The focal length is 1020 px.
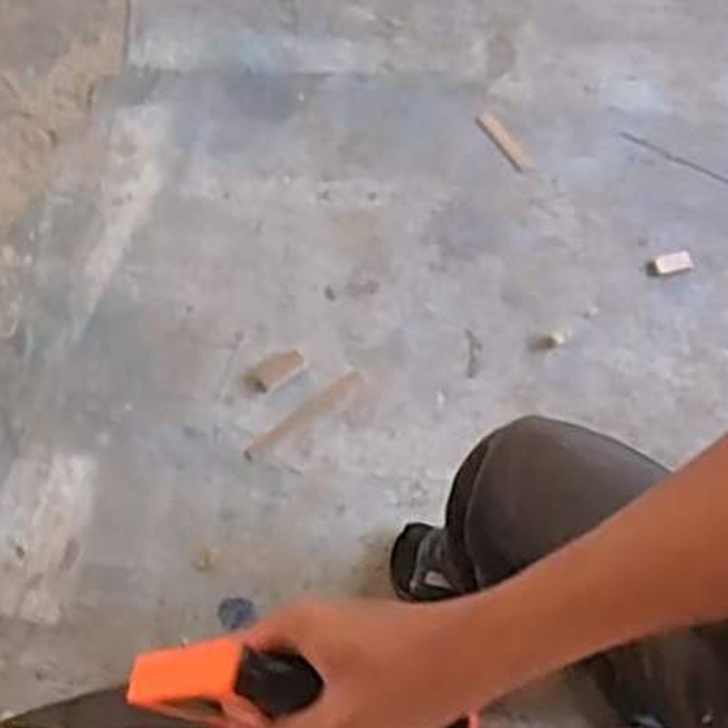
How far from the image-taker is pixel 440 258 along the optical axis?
146.8 centimetres

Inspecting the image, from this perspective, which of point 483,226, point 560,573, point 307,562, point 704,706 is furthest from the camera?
point 483,226

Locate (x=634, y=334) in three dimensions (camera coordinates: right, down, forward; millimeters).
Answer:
(374, -41, 1453)

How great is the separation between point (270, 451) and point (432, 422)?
225 mm

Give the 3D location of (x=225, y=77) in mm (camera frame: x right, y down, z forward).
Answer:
(-210, -434, 1531)

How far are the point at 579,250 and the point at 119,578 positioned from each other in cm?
78.5

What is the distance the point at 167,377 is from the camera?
4.563 ft

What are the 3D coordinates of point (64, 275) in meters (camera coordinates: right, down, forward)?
(-0.426, -0.127, 1.418)

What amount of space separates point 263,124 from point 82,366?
45.6 centimetres

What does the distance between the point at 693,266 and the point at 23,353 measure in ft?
3.13

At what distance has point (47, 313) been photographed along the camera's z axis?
140.1 centimetres

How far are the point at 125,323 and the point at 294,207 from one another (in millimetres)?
297

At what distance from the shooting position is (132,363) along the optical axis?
4.568ft

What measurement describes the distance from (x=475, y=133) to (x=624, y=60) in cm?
26.0

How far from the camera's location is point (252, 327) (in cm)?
142.8

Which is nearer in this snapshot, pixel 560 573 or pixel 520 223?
pixel 560 573

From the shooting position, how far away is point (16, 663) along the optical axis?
4.209 ft

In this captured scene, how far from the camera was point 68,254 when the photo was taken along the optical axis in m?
1.43

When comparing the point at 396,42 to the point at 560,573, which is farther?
the point at 396,42

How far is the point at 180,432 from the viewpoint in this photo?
4.481 ft

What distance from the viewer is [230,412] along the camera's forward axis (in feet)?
4.53

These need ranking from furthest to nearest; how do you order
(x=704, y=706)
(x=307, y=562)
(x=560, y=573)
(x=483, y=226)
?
(x=483, y=226)
(x=307, y=562)
(x=704, y=706)
(x=560, y=573)

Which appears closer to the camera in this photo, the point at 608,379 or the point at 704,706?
the point at 704,706
